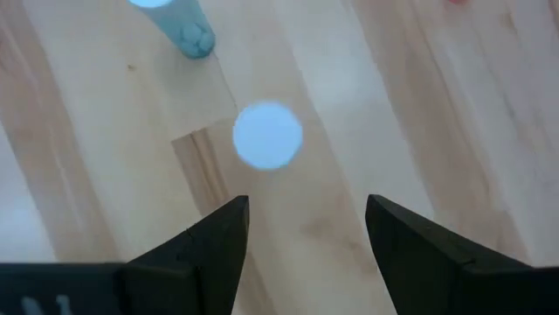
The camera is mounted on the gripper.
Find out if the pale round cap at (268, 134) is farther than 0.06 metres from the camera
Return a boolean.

True

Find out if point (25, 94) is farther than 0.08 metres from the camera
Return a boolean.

True

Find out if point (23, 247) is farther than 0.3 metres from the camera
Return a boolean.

False

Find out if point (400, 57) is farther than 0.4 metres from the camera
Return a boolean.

False

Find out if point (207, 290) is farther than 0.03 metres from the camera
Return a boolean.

True

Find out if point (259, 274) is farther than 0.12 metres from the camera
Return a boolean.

True

